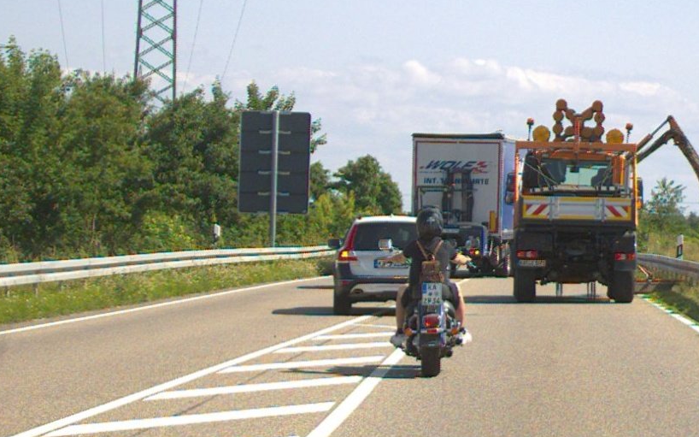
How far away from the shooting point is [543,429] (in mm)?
20613

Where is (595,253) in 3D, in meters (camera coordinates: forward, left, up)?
(53.37, -4.49, -0.64)

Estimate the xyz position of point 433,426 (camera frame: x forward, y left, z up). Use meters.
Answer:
(21.09, -0.61, -1.48)

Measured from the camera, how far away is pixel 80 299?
142 ft

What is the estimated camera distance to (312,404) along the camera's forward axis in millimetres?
22948

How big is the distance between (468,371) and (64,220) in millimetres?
50222

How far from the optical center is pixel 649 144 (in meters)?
55.5

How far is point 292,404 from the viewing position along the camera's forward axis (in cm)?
2304

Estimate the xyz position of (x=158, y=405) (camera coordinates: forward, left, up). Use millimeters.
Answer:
(22837, 1477, -1442)

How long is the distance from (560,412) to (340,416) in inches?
69.4

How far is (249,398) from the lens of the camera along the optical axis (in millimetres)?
24002

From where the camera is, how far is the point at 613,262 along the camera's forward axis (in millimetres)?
54035

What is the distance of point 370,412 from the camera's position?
22239mm

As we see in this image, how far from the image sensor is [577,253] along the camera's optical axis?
53.7 metres
